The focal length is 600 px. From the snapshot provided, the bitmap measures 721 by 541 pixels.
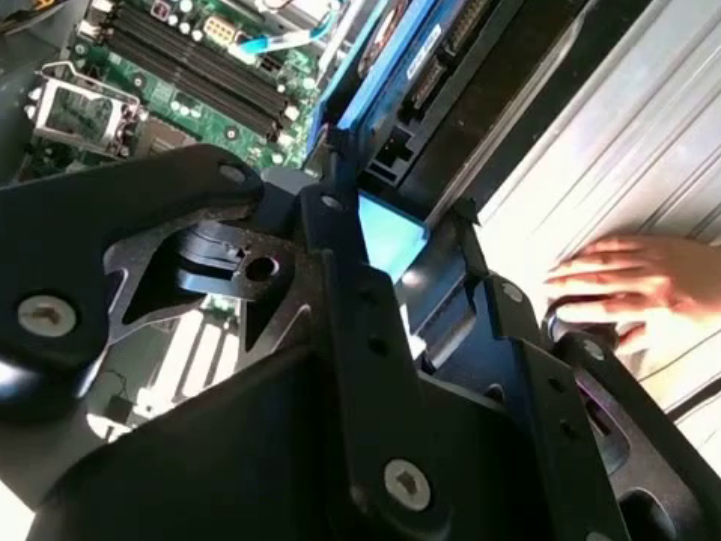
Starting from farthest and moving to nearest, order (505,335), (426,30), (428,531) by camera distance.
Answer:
1. (426,30)
2. (505,335)
3. (428,531)

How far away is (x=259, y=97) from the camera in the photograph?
0.418 meters

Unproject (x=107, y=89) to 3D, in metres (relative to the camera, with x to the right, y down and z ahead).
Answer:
(-0.180, -0.129, 0.414)

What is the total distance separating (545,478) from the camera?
77 mm

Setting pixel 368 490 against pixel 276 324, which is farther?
pixel 276 324

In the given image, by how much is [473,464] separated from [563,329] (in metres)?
0.459

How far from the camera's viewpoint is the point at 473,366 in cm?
11.5

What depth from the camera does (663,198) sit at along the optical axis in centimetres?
48.0

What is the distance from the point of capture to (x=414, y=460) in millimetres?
69

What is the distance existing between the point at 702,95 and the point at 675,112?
0.021m

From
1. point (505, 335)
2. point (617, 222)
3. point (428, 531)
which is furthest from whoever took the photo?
point (617, 222)

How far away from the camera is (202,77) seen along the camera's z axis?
412 millimetres

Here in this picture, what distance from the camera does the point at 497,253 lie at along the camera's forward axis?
20.27 inches

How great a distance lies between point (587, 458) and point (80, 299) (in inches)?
2.75

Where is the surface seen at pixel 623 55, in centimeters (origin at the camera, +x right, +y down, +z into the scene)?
(18.9, -15.4, 41.8)

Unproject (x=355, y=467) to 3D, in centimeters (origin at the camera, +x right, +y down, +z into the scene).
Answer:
(0.0, 2.1, 6.5)

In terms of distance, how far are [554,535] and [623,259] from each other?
457mm

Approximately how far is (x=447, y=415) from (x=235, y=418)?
32mm

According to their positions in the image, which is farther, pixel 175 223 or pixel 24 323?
pixel 175 223

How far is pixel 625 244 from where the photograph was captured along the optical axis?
487 millimetres

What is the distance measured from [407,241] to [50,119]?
370mm

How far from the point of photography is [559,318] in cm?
51.1

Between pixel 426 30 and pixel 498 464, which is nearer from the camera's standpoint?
pixel 498 464
